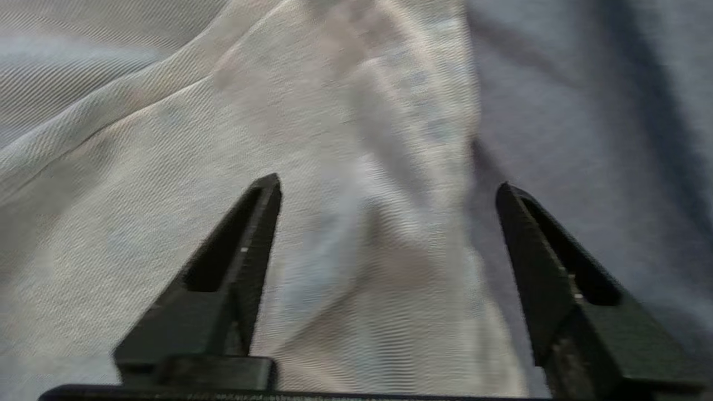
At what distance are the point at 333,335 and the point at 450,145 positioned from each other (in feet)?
0.328

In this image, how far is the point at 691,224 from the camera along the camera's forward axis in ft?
0.502

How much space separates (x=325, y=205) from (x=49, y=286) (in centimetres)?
14.1

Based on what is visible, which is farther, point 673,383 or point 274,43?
point 274,43

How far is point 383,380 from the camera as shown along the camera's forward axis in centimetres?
16.6

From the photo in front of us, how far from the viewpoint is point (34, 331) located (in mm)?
169

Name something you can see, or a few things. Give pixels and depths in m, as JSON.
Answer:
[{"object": "shorts", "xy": [357, 223], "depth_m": 0.153}]

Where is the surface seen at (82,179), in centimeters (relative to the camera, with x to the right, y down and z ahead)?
(-13.9, -1.2, 17.8)

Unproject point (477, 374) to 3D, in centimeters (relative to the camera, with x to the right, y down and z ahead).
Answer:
(5.4, 7.9, 16.2)

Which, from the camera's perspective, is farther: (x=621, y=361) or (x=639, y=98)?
(x=639, y=98)

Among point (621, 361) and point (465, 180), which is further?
point (465, 180)

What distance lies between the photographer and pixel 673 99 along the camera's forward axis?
15.9 centimetres

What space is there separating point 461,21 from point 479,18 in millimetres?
13

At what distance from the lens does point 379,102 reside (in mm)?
154

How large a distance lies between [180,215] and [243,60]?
0.080 m

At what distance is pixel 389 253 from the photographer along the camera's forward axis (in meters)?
0.157

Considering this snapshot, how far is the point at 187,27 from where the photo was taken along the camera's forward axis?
0.179m

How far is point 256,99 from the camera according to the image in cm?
16.9
